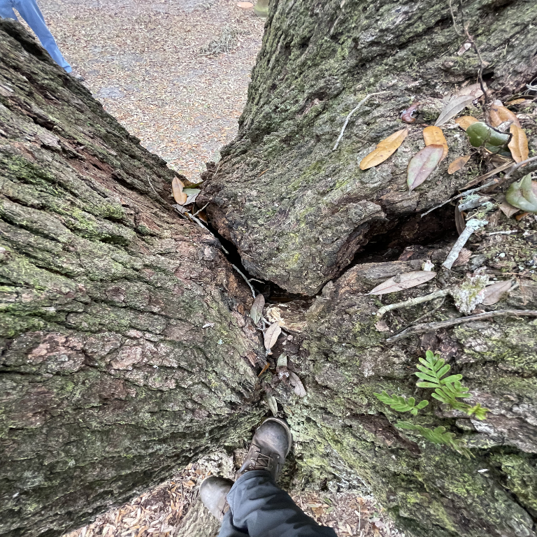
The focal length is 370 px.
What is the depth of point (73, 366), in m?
0.50
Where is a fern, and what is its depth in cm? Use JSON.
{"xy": [438, 437], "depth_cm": 53.0}
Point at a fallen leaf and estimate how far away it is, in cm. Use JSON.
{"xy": [403, 282], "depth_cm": 57.9}
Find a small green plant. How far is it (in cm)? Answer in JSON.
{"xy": [440, 394], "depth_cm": 51.6}
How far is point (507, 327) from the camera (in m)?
0.50
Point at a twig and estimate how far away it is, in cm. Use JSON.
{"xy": [412, 301], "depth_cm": 56.6}
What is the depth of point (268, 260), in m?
0.71
